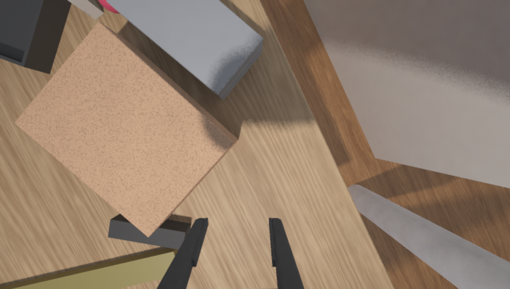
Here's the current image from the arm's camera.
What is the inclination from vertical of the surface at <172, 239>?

90°

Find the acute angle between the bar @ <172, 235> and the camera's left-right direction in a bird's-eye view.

10°

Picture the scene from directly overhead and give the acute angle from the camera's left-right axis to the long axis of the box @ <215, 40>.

40°

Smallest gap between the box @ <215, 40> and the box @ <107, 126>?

1.9 cm

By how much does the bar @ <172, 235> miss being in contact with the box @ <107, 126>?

0.9 cm

